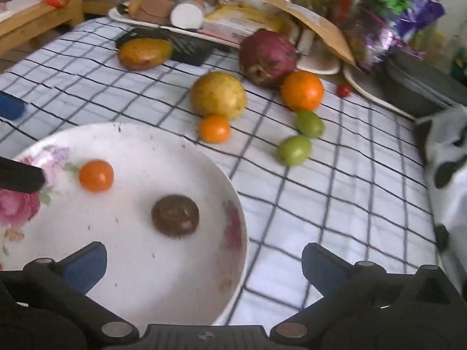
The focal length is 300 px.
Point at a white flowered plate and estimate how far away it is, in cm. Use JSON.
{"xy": [137, 277], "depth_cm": 19.4}
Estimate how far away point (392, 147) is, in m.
0.332
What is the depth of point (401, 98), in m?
0.357
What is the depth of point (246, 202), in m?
0.254
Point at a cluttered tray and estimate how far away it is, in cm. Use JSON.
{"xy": [169, 15], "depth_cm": 45.5}
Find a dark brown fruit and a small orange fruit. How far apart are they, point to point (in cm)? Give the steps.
Dark brown fruit: at (175, 215), depth ≈ 20.9 cm
Small orange fruit: at (95, 175), depth ≈ 22.4 cm
Difference in the image plane ≈ 7.1 cm
Depth difference = 22.4 - 20.9 = 1.5 cm
Distance = √(difference in the image plane² + depth difference²) = √(7.1² + 1.5²) = 7.3 cm
